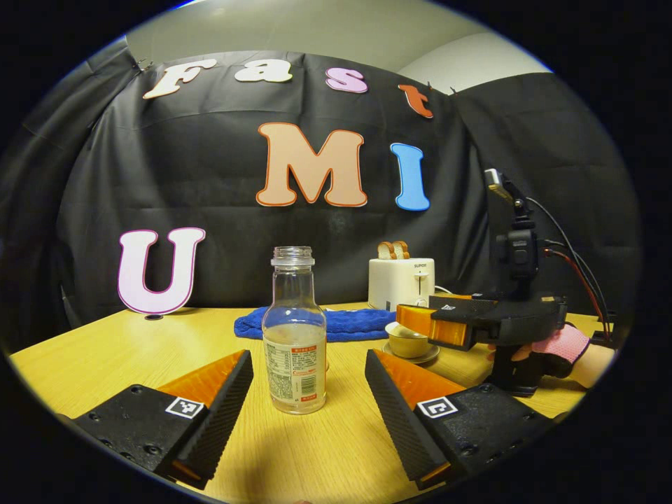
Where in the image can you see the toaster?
(401, 280)

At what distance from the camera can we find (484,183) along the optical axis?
736mm

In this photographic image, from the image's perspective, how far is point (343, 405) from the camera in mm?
183

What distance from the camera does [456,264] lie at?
30.48 inches

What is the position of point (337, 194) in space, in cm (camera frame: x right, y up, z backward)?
(0.8, 19.8, -65.5)

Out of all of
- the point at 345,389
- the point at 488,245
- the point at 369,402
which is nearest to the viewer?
the point at 369,402

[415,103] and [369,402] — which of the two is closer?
[369,402]

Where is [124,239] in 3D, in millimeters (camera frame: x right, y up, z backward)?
(-618, 51, -437)

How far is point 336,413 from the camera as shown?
17.0 centimetres

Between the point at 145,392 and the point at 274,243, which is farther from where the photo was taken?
the point at 274,243

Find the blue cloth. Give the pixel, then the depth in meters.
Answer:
[345,323], 0.394 meters

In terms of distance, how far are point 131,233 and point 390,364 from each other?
72.6cm

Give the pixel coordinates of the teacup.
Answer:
(408, 341)

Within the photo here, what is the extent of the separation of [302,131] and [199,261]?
1.822 ft

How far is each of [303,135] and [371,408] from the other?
75.6cm

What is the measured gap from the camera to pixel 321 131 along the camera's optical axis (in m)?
0.64

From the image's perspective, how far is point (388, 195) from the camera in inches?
28.17

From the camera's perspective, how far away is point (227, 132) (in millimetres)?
545

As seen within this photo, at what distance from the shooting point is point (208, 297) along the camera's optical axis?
1.842 feet

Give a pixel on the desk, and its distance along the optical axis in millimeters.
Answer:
[142,343], 253 millimeters

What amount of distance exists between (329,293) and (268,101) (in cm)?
76.6

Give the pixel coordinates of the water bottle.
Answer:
(293, 328)
